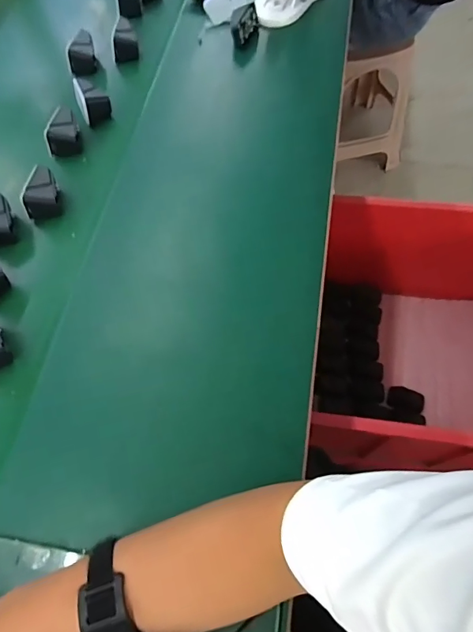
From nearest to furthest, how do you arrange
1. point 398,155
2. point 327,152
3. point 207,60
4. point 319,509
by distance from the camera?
point 319,509 < point 327,152 < point 207,60 < point 398,155

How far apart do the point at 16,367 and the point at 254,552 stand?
335 millimetres

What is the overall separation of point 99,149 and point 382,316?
2.197 feet

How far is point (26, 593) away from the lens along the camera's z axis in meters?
0.347

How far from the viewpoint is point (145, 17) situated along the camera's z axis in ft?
2.614

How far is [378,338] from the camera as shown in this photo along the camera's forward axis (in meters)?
0.925

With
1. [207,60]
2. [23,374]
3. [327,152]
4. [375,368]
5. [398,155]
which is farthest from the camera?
[398,155]

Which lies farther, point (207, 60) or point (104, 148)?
point (207, 60)

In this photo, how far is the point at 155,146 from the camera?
65.2cm

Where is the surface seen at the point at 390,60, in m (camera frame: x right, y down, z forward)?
(0.453, -0.751, 1.239)

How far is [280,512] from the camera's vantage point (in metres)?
0.325

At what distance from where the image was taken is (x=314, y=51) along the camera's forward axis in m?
0.697

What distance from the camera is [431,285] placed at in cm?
98.4

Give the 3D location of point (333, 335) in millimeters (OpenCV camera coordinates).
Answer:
(206, 41, 897)

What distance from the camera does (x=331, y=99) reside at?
64.2cm

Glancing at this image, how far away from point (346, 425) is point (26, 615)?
41.1 centimetres

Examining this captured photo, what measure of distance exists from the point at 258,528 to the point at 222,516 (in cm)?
2.9

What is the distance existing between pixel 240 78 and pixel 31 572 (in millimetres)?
718

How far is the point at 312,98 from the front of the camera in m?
0.648

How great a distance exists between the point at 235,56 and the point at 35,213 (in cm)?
42.2

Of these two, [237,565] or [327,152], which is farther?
[327,152]

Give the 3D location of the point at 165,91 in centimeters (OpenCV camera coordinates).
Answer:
(-11.6, -36.6, 68.7)
